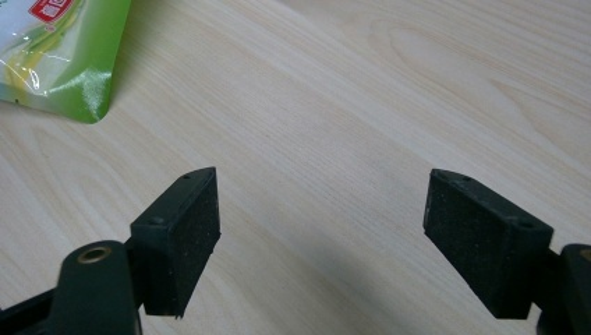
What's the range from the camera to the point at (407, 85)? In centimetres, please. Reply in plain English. Looking through the camera, the point at (407, 85) is about 18.0 centimetres away.
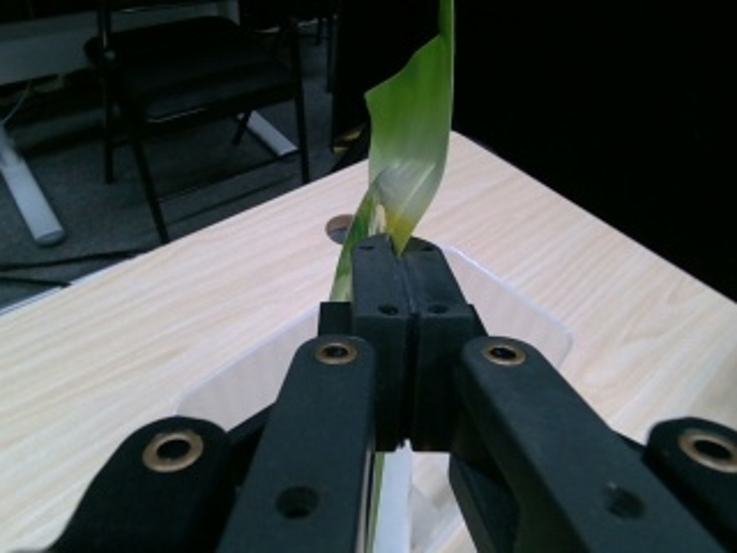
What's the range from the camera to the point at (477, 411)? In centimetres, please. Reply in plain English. Looking through the camera, the point at (477, 411) is about 7.1 centimetres away.
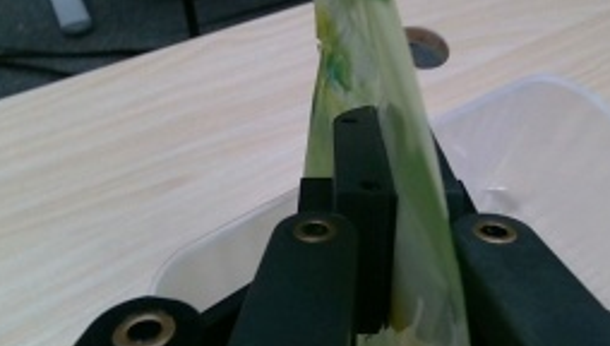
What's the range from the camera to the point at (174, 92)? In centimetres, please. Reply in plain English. Looking through the camera, the point at (174, 92) is about 36.8 centimetres away.
